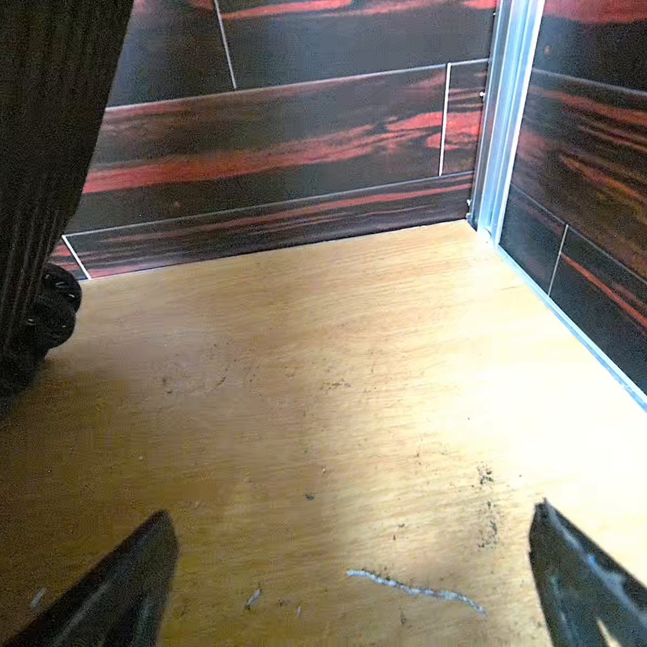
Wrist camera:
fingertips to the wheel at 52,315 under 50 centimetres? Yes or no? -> Yes.
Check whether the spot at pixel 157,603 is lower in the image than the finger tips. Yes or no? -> Yes.
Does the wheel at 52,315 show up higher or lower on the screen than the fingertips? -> Higher.
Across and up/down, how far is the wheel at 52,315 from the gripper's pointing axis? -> 22.6 centimetres left; 3.5 centimetres down.
